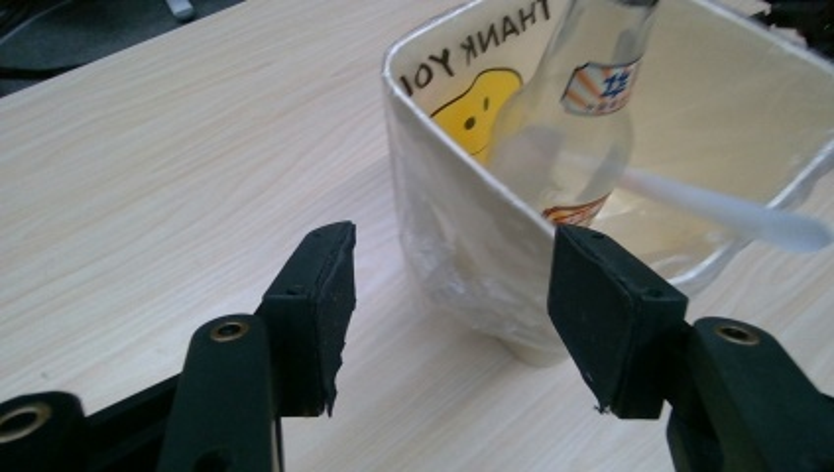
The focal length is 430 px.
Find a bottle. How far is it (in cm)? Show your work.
Pixel: (559, 150)
Opposite edges: (514, 95), (628, 115)
Size in the image = sqrt((628 - 514)**2 + (115 - 95)**2) = 116 px
Real size ~ 4.5 cm
Depth = focal length * real size / size in the image = 430 * 4.5 / 116 = 16.7 cm
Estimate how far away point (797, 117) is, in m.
0.20
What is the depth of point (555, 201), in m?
0.18
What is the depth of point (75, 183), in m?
0.34
